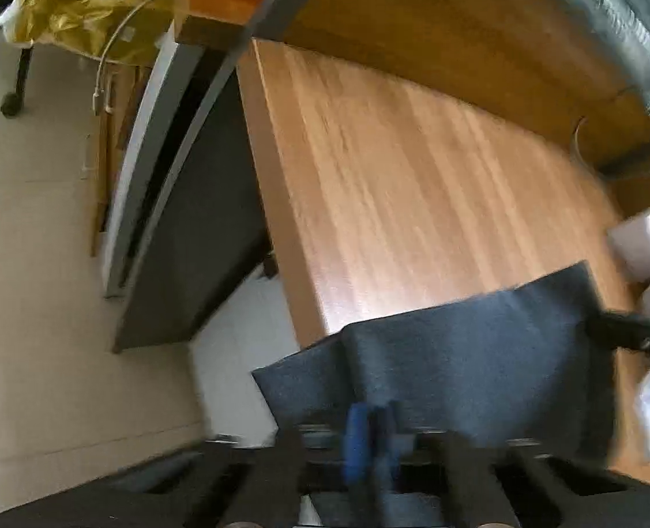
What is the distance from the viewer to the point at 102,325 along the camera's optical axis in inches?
29.80

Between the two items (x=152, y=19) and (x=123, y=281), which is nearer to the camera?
(x=152, y=19)

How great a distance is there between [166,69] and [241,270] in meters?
0.303

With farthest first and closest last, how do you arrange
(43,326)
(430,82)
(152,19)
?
(43,326) > (152,19) > (430,82)

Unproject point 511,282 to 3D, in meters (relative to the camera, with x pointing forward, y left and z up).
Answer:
(0.266, -0.122, -0.011)

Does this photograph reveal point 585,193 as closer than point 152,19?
No

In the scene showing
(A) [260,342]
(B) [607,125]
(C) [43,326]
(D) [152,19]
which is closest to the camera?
(D) [152,19]

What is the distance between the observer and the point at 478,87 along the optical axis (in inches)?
12.60

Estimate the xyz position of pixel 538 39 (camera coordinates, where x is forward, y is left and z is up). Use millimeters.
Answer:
(272, -158, 179)

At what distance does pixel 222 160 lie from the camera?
1.163 ft

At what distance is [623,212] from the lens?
533 mm

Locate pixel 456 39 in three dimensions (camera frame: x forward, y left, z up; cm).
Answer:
(26.2, -8.6, 15.9)

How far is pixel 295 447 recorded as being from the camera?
0.090m

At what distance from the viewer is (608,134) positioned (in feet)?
1.463

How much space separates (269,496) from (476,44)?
0.307 meters

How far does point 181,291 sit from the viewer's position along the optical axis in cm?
60.1

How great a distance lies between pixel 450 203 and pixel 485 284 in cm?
5.5

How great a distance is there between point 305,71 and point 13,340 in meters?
0.743

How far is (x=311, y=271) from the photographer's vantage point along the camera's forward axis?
0.612 feet

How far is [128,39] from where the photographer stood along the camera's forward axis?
36.5 cm

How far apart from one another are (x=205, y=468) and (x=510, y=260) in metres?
0.251

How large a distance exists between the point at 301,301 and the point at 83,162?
0.897 meters

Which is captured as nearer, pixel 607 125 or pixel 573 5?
pixel 573 5
